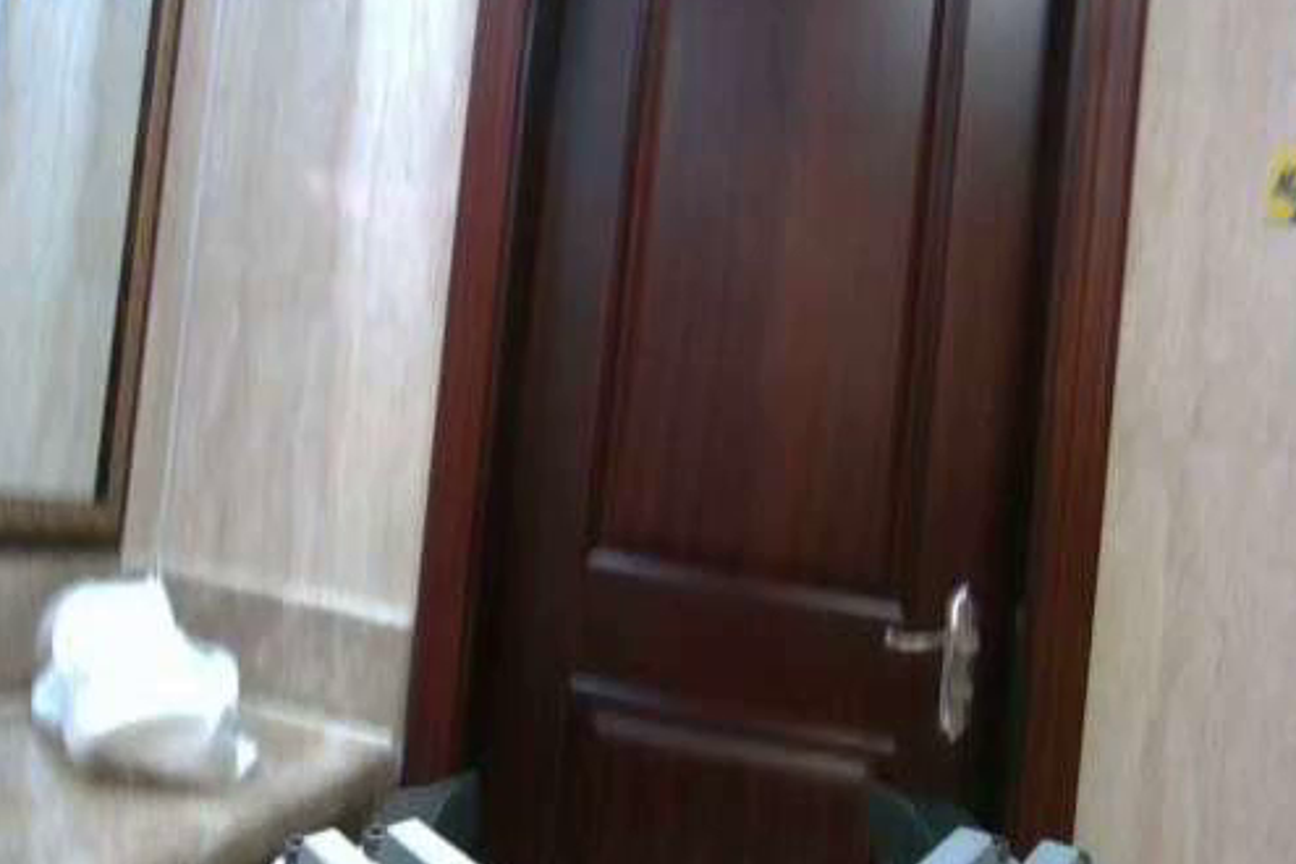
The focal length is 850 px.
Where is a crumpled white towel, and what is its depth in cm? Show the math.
Location: (134, 692)
Edges: (40, 664), (240, 689)
Size in the image = √((240 - 40)² + (689 - 664)²) = 202 px
Real size ≈ 18.9 cm
Depth = focal length · real size / size in the image = 850 · 18.9 / 202 = 79.5 cm
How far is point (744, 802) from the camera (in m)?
1.11
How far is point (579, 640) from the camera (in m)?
1.14
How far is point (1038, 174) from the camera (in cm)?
108.5
